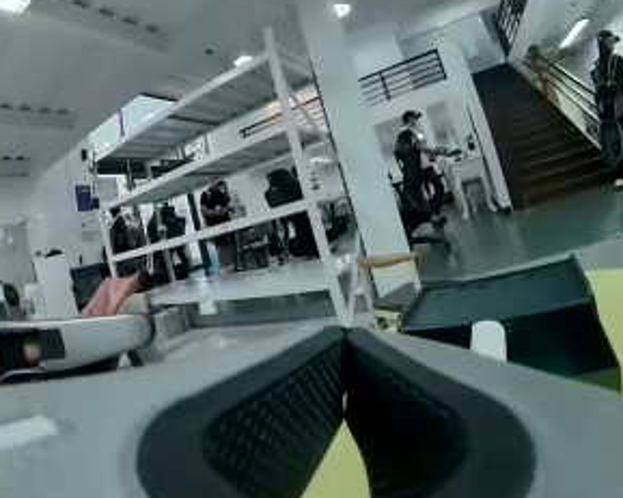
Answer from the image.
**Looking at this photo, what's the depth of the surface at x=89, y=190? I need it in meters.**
roughly 5.438 m

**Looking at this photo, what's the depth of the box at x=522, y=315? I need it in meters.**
roughly 0.335 m

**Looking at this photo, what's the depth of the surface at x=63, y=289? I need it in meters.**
roughly 4.514 m

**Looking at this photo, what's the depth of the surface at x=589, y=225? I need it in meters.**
roughly 1.851 m

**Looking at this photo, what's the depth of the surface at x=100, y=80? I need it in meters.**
roughly 2.935 m

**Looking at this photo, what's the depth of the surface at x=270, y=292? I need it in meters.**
roughly 1.856 m

